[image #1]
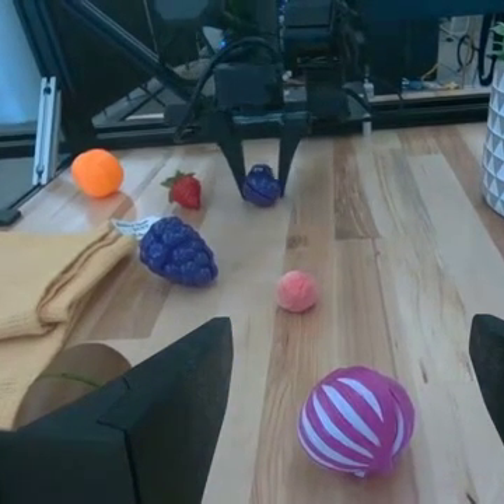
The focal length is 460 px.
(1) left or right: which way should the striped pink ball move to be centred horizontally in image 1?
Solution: left
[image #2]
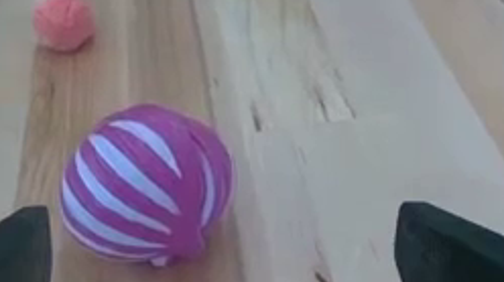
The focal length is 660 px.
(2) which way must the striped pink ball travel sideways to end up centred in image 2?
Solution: right
